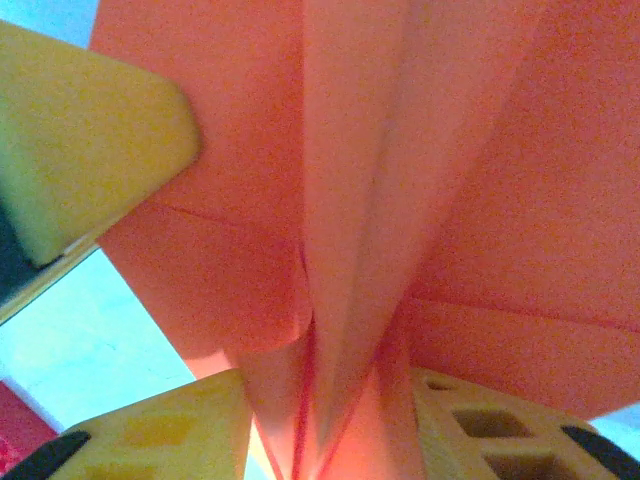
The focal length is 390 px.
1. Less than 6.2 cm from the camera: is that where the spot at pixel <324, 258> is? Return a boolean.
false
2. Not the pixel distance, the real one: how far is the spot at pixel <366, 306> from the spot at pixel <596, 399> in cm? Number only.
5.1
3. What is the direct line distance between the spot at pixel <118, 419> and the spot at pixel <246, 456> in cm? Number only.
3.3
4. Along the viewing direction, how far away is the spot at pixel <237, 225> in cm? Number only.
9.1
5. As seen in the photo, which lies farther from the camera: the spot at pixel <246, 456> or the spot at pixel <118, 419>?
spot at pixel <246, 456>
